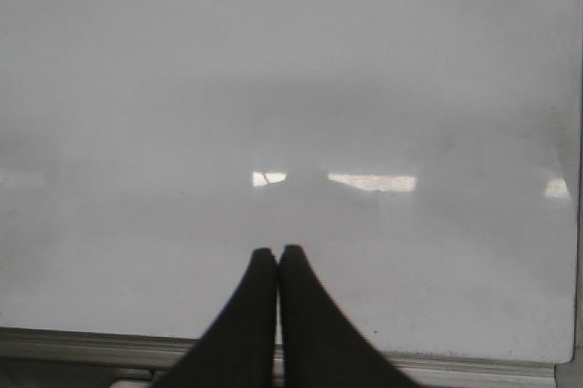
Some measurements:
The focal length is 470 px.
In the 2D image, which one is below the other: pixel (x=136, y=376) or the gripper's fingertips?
pixel (x=136, y=376)
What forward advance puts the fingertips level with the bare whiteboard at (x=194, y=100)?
about 18.5 centimeters
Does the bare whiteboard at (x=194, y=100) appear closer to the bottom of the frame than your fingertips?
no
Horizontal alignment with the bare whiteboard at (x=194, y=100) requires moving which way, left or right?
left
